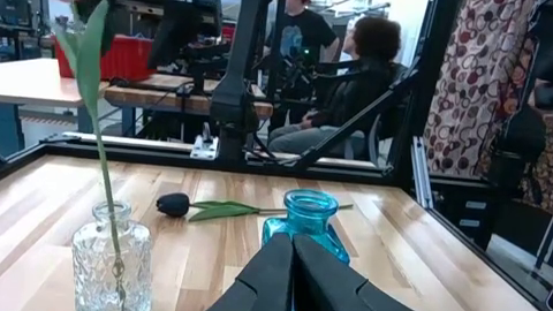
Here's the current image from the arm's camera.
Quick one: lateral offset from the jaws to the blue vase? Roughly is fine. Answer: It comes to 0.03 metres right.
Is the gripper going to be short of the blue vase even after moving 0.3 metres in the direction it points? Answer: no
